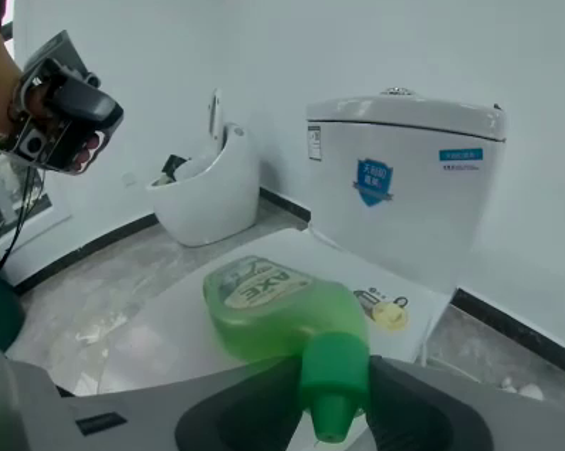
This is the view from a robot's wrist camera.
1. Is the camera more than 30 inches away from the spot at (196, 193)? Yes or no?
yes
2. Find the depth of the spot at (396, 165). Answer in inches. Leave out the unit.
11.2
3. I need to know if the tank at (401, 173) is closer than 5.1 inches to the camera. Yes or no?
no
